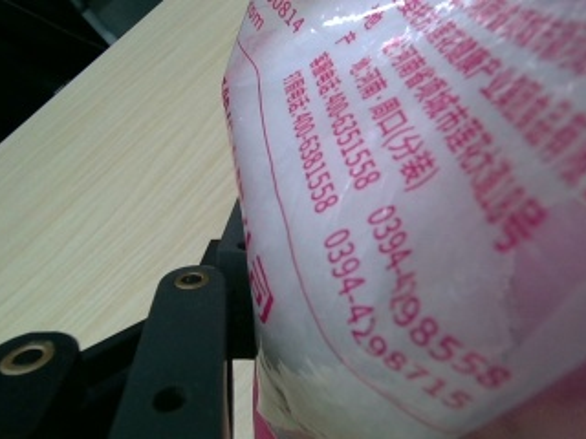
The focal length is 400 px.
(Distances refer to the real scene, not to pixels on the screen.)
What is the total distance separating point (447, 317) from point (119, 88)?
389 mm

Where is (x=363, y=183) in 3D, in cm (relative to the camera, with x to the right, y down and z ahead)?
(1.2, -0.6, 6.8)

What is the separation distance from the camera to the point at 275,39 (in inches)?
3.98

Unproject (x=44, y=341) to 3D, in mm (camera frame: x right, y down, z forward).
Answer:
(-41, 20, 66)

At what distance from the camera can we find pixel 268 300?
76mm

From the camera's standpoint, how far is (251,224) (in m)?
0.083

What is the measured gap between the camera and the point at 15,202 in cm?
34.3

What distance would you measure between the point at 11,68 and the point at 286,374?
165.7 centimetres

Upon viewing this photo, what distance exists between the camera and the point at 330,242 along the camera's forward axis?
0.221ft

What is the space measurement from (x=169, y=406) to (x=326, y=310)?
27mm

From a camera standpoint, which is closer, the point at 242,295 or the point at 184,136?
the point at 242,295

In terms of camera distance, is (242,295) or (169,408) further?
(242,295)

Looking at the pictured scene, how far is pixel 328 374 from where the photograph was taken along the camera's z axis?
66 mm

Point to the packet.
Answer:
(469,211)

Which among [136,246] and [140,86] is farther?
[140,86]

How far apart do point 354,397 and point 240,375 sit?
0.394 ft

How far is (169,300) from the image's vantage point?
0.249 feet

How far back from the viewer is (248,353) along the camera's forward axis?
0.288 ft
